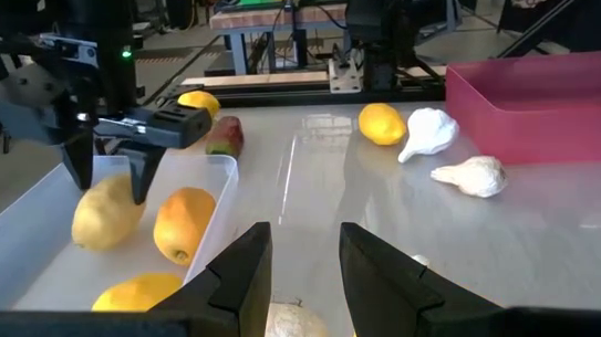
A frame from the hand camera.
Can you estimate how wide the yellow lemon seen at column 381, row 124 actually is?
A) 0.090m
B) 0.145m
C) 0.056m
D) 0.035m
C)
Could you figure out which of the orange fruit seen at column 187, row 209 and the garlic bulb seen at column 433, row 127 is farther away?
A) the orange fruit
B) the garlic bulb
B)
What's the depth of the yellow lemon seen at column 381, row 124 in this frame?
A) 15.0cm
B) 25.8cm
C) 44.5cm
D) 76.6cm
C)
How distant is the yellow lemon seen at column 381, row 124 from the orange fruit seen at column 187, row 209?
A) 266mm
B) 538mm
A)
